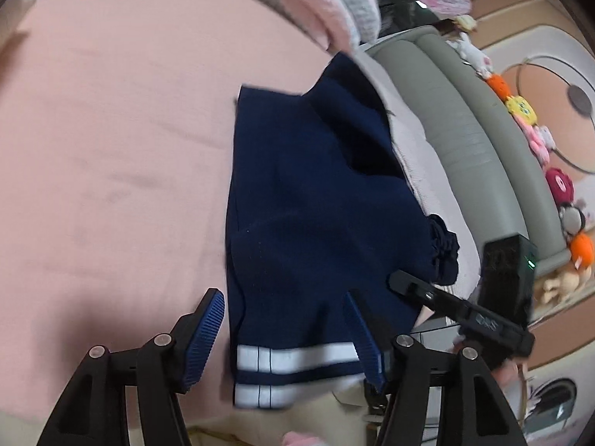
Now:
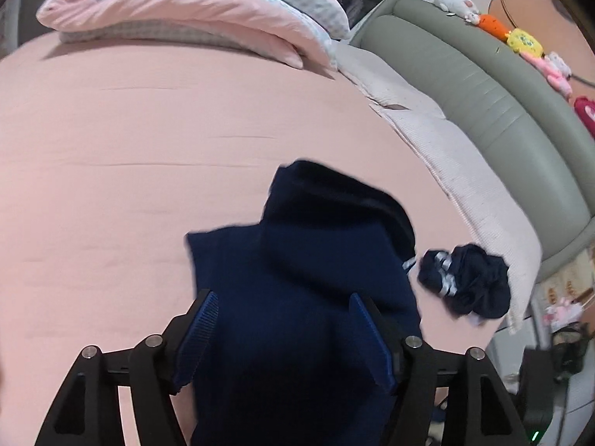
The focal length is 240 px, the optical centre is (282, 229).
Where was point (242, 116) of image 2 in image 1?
[286, 56]
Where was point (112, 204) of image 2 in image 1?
[189, 54]
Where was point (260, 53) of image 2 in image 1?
[297, 24]
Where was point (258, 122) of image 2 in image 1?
[296, 65]
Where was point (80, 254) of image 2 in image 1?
[152, 69]
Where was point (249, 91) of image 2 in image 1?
[290, 44]
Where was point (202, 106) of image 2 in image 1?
[258, 35]
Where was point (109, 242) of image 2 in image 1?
[182, 73]
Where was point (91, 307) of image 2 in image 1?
[153, 105]
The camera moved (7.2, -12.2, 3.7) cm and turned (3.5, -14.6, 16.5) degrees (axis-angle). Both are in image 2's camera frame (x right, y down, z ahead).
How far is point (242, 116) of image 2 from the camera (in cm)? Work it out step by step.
In image 1: (286, 56)
Lens distortion: too large to triangulate
Estimated depth ≈ 33.4 cm
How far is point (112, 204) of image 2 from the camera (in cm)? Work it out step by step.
In image 1: (189, 54)
Lens distortion: too large to triangulate
Estimated depth ≈ 19.1 cm
